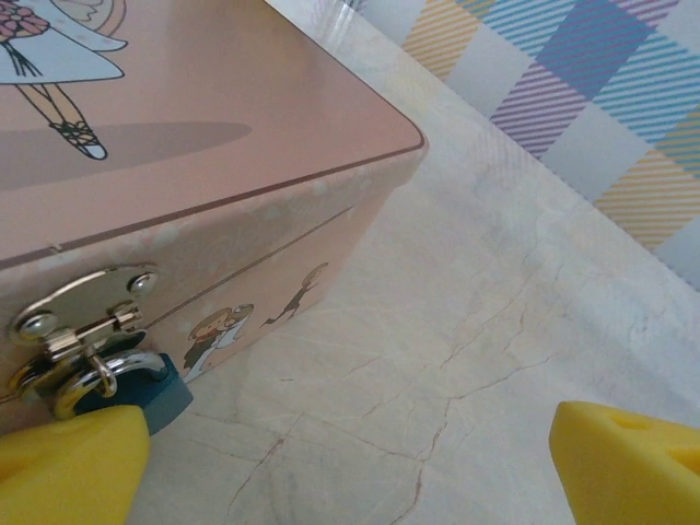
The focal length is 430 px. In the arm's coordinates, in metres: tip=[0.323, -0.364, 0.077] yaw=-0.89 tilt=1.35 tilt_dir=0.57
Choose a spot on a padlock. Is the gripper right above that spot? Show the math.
Padlock: pixel (140, 397)
Going straight down, the gripper lands at: (262, 514)
Offset right in the image ~ -0.042 m
Offset up in the image ~ 0.005 m
Image right, in the arm's axes = (cos(yaw), sin(yaw)) = (cos(-0.89), sin(-0.89)) = (0.629, -0.777)
Image up, in the arm's axes = (-sin(yaw), cos(yaw)) = (0.777, 0.629)
Move = offset right * image right + offset up * image up = -0.042 * (0.629, -0.777) + 0.005 * (0.777, 0.629) = (-0.023, 0.036) m
Goal = tip + move = (0.323, -0.364) + (-0.023, 0.036) = (0.300, -0.328) m
Length of the move = sqrt((-0.023)**2 + 0.036**2) = 0.043 m
Lined up (within 0.02 m)? 0.043 >= 0.02, so no
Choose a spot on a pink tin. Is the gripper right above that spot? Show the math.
Pink tin: pixel (220, 164)
Going straight down, the gripper lands at: (262, 514)
Offset right in the image ~ -0.043 m
Offset up in the image ~ 0.034 m
Image right, in the arm's axes = (cos(yaw), sin(yaw)) = (cos(-0.89), sin(-0.89)) = (0.629, -0.777)
Image up, in the arm's axes = (-sin(yaw), cos(yaw)) = (0.777, 0.629)
Move = offset right * image right + offset up * image up = -0.043 * (0.629, -0.777) + 0.034 * (0.777, 0.629) = (-0.001, 0.055) m
Goal = tip + move = (0.323, -0.364) + (-0.001, 0.055) = (0.322, -0.309) m
Length of the move = sqrt((-0.001)**2 + 0.055**2) = 0.055 m
Lined up (within 0.02 m)? 0.055 >= 0.02, so no
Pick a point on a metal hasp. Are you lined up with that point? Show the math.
Metal hasp: pixel (80, 329)
Going straight down, the gripper lands at: (262, 514)
Offset right in the image ~ -0.055 m
Offset up in the image ~ -0.001 m
Image right, in the arm's axes = (cos(yaw), sin(yaw)) = (cos(-0.89), sin(-0.89)) = (0.629, -0.777)
Image up, in the arm's axes = (-sin(yaw), cos(yaw)) = (0.777, 0.629)
Move = offset right * image right + offset up * image up = -0.055 * (0.629, -0.777) + (-0.001) * (0.777, 0.629) = (-0.035, 0.042) m
Goal = tip + move = (0.323, -0.364) + (-0.035, 0.042) = (0.288, -0.322) m
Length of the move = sqrt((-0.035)**2 + 0.042**2) = 0.055 m
Lined up (within 0.02 m)? 0.055 >= 0.02, so no
